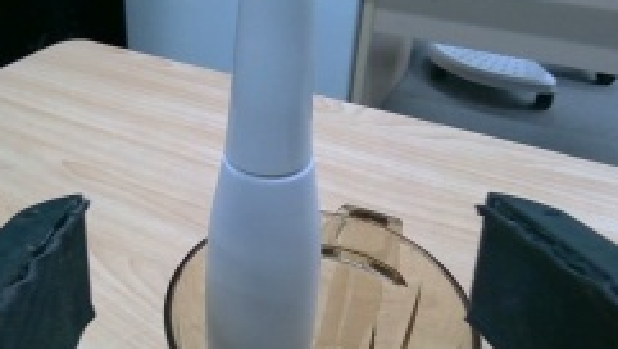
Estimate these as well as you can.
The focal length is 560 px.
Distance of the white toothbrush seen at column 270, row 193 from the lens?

9.9 cm

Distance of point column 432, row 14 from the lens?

135.2 cm

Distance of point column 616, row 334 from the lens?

7.1 cm

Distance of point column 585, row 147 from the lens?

167.0 cm

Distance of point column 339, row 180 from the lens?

36.7 cm

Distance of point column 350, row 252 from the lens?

18.5 cm

